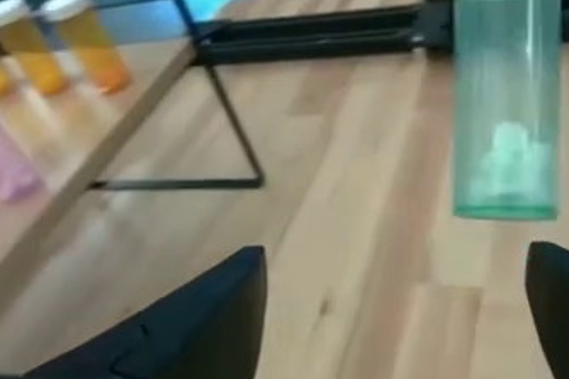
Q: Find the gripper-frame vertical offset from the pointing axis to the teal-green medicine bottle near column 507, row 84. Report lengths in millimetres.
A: 34 millimetres up
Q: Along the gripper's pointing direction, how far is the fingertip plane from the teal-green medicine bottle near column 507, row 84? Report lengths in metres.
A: About 0.017 metres
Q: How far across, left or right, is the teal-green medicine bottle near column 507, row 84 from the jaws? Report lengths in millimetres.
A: 23 millimetres right
